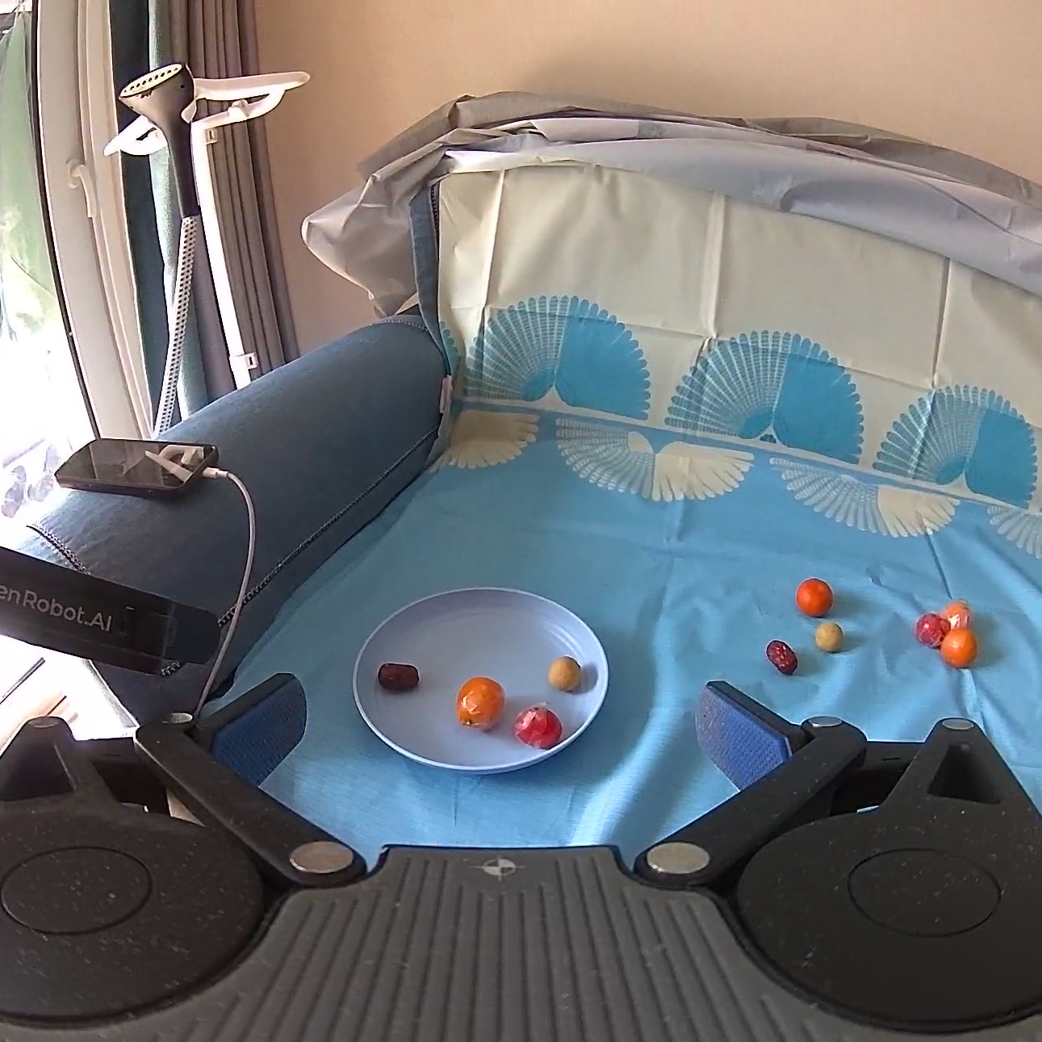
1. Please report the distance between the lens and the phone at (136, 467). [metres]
approximately 0.460 metres
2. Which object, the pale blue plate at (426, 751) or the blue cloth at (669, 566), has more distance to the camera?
the blue cloth
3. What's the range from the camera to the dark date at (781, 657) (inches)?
approximately 17.9 inches
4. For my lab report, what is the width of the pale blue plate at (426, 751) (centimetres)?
approximately 19.6 centimetres
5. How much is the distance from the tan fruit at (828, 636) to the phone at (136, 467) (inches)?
approximately 24.5 inches
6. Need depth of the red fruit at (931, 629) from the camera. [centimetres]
approximately 45.3 centimetres
